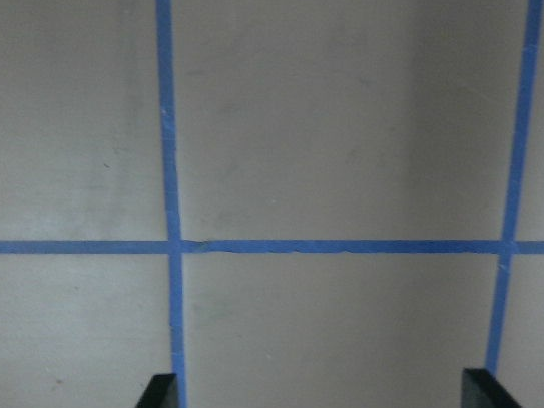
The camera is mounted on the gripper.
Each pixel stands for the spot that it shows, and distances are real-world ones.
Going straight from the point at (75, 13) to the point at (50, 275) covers 18 centimetres.
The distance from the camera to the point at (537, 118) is 31 centimetres.
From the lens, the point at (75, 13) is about 30 centimetres away.
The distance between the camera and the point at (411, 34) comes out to 30 centimetres.
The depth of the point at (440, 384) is 35 centimetres.
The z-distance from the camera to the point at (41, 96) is 32 centimetres.
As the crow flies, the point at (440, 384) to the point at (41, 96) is 36 centimetres.
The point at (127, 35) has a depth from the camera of 31 centimetres.
